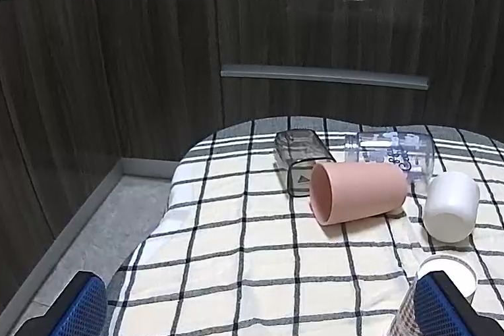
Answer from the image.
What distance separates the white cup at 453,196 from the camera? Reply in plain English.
The depth of the white cup at 453,196 is 42.0 cm.
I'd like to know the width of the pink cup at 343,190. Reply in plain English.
The pink cup at 343,190 has a width of 6.5 cm.
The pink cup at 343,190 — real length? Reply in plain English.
In real life, the pink cup at 343,190 is about 11.9 cm long.
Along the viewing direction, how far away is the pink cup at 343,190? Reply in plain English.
Relative to the camera, the pink cup at 343,190 sits at a depth of 44.1 cm.
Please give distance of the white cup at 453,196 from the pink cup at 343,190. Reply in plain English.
Taking depth into account, the white cup at 453,196 and the pink cup at 343,190 are 12.8 cm apart.
